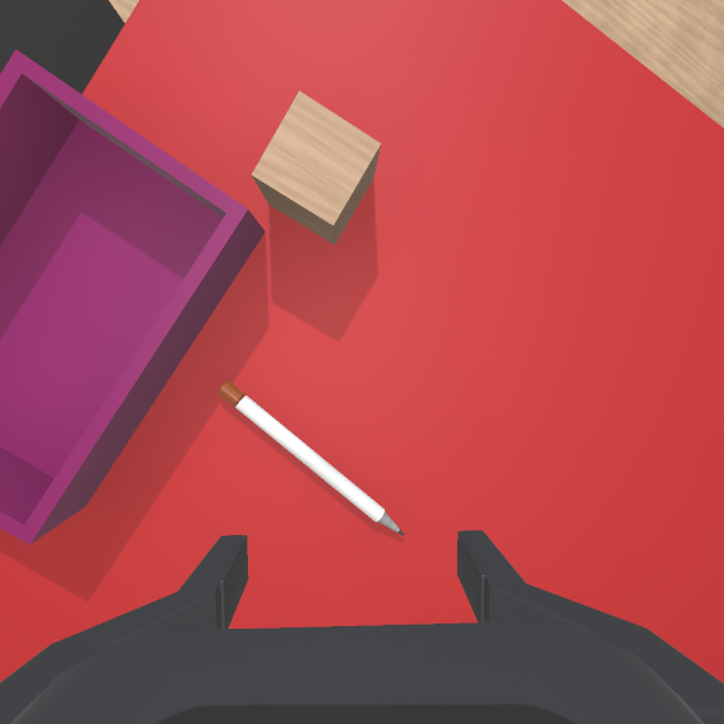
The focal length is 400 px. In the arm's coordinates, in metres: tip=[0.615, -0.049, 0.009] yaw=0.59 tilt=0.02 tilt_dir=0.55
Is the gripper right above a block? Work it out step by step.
Block: pixel (317, 168)
Spot straight below the gripper: (348, 459)
Error right in the picture ≈ -0.010 m
Error up in the picture ≈ 0.121 m
Picture right, in the arm's axes = (cos(yaw), sin(yaw)) = (cos(0.59), sin(0.59)) = (0.831, 0.556)
Picture up, in the arm's axes = (-sin(yaw), cos(yaw)) = (-0.556, 0.831)
Move = error right × picture right + error up × picture up = -0.010 × (0.831, 0.556) + 0.121 × (-0.556, 0.831) = (-0.076, 0.095) m
Target = tip + move = (0.615, -0.049) + (-0.076, 0.095) = (0.539, 0.046) m
Length of the move = √((-0.076)² + 0.095²) = 0.122 m
Lined up (within 0.02 m)? 0.122 ≥ 0.02, so no
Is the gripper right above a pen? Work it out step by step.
Pen: pixel (306, 455)
Spot straight below the gripper: (348, 459)
Error right in the picture ≈ -0.019 m
Error up in the picture ≈ 0.006 m
Picture right, in the arm's axes = (cos(yaw), sin(yaw)) = (cos(0.59), sin(0.59)) = (0.831, 0.556)
Picture up, in the arm's axes = (-sin(yaw), cos(yaw)) = (-0.556, 0.831)
Move = error right × picture right + error up × picture up = -0.019 × (0.831, 0.556) + 0.006 × (-0.556, 0.831) = (-0.019, -0.006) m
Target = tip + move = (0.615, -0.049) + (-0.019, -0.006) = (0.596, -0.055) m
Length of the move = √((-0.019)² + (-0.006)²) = 0.01992 m
Lined up (within 0.02 m)? 0.01992 < 0.02, so yes
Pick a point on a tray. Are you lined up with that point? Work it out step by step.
Tray: pixel (44, 302)
Spot straight below the gripper: (348, 459)
Error right in the picture ≈ -0.132 m
Error up in the picture ≈ 0.075 m
Picture right, in the arm's axes = (cos(yaw), sin(yaw)) = (cos(0.59), sin(0.59)) = (0.831, 0.556)
Picture up, in the arm's axes = (-sin(yaw), cos(yaw)) = (-0.556, 0.831)
Move = error right × picture right + error up × picture up = -0.132 × (0.831, 0.556) + 0.075 × (-0.556, 0.831) = (-0.151, -0.011) m
Target = tip + move = (0.615, -0.049) + (-0.151, -0.011) = (0.464, -0.060) m
Length of the move = √((-0.151)² + (-0.011)²) = 0.151 m
Lined up (within 0.02 m)? 0.151 ≥ 0.02, so no
